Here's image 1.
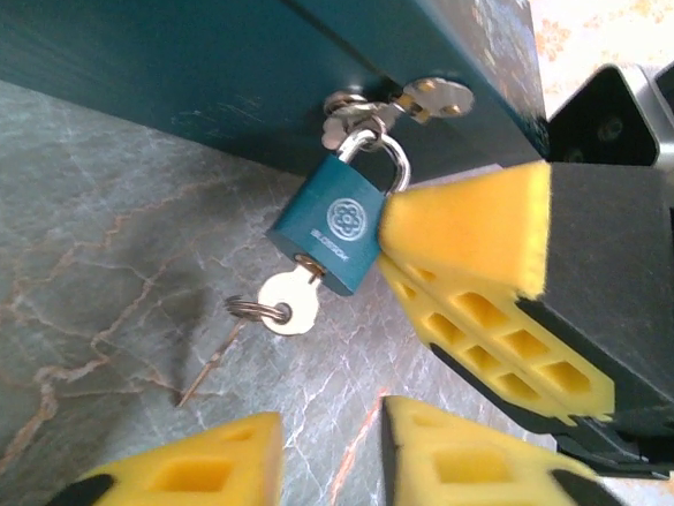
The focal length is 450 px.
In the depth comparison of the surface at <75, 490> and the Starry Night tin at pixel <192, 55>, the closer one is the surface at <75, 490>.
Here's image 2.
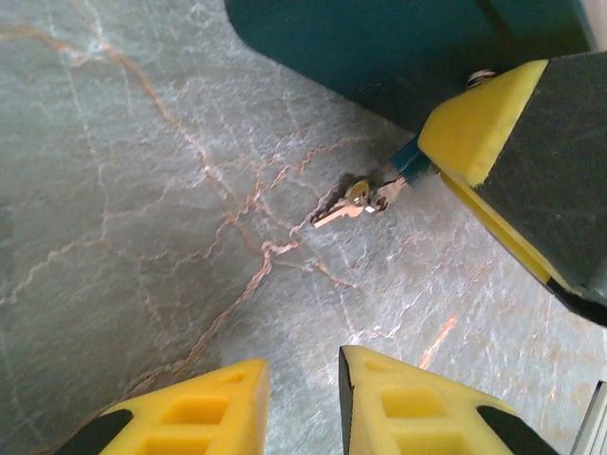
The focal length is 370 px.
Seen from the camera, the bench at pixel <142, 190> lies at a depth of 3.4 in.
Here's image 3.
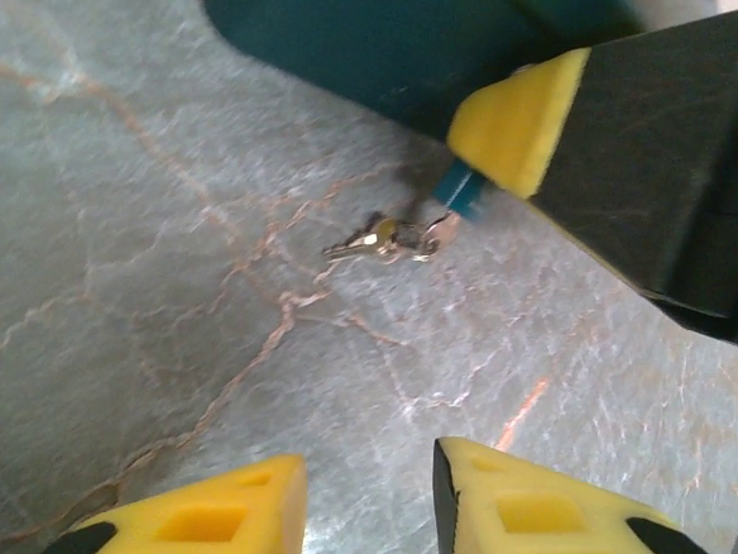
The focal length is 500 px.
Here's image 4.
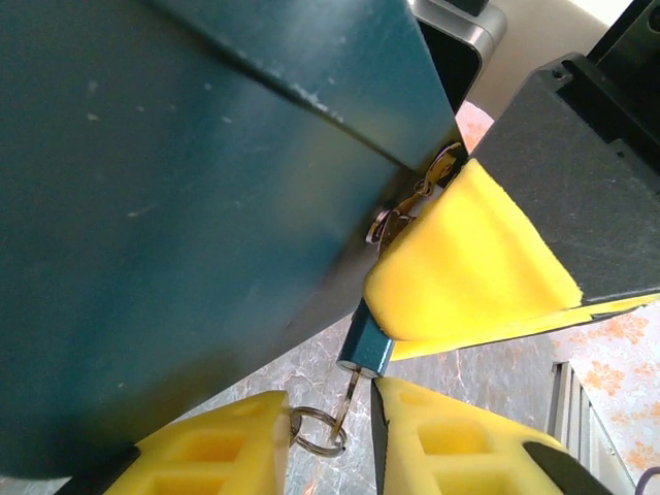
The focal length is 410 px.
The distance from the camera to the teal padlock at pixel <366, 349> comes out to 3.7 in.
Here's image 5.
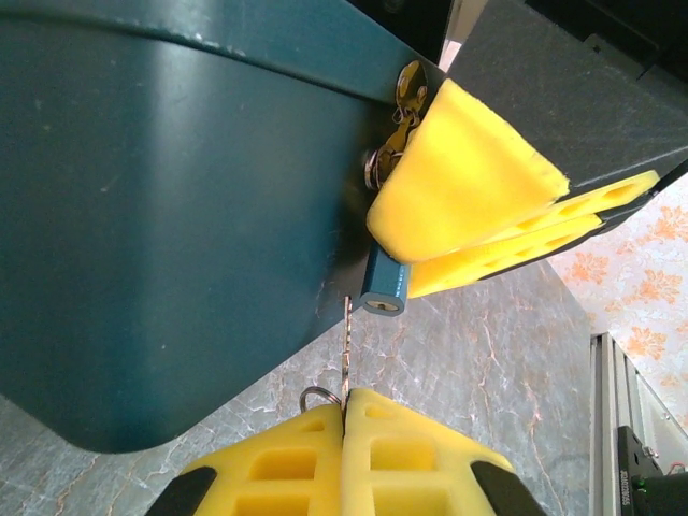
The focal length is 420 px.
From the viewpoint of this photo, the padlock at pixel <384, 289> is 3.8 in away.
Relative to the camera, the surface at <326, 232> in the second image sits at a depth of 5.2 in.
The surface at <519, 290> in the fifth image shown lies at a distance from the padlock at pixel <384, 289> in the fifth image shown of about 17.8 in.
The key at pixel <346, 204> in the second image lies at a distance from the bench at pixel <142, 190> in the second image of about 2.9 in.
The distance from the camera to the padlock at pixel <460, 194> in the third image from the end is 5.7 in.
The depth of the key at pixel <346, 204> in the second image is 5.4 in.
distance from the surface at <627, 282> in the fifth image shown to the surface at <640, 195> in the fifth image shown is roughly 25.2 in
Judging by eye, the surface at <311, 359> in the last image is 9.1 in from the camera.
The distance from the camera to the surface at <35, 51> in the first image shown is 3.1 in.
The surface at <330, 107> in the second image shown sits 5.4 in from the camera.
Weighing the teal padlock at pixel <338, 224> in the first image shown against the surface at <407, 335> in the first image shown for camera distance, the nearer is the teal padlock at pixel <338, 224> in the first image shown.
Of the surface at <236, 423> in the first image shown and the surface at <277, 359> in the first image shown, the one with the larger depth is the surface at <277, 359> in the first image shown.
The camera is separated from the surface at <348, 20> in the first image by 2.9 in.
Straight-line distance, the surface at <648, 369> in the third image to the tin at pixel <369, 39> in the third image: 10.9 in.
